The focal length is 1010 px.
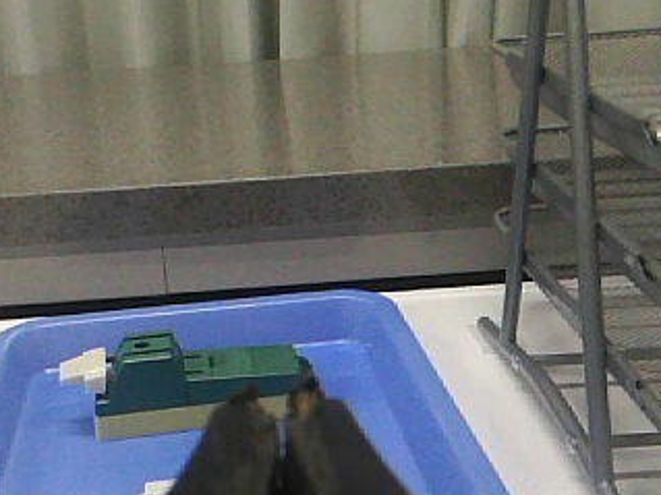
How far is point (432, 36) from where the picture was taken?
1.329m

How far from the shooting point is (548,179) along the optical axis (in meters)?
0.558

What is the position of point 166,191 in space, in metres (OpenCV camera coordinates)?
(-0.119, -0.041, 0.732)

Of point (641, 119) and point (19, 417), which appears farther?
point (19, 417)

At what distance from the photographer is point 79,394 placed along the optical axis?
62.1 centimetres

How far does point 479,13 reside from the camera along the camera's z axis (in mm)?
1314

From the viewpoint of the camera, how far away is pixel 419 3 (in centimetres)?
131.1

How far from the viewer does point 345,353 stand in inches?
26.16

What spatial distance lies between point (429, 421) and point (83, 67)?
95.5cm

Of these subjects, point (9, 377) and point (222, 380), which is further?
point (9, 377)

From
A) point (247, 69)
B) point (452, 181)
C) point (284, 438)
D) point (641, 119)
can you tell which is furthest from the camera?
point (247, 69)

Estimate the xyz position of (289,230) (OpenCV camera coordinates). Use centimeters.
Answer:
(-3.1, -1.2, 75.5)

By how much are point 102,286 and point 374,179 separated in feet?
0.720

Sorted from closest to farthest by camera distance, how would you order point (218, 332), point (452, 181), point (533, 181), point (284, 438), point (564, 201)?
1. point (284, 438)
2. point (564, 201)
3. point (533, 181)
4. point (218, 332)
5. point (452, 181)

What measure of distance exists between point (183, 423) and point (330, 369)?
0.370 feet

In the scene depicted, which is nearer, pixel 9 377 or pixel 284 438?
pixel 284 438

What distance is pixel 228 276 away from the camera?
2.518ft

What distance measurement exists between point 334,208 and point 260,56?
61.8 cm

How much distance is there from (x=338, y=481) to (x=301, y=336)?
58.6 cm

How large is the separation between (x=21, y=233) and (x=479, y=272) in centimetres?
34.5

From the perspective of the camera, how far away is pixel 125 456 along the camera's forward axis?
1.807ft

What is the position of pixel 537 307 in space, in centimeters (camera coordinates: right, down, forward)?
(14.1, 4.1, 70.1)

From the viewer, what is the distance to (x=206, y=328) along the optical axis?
671 millimetres
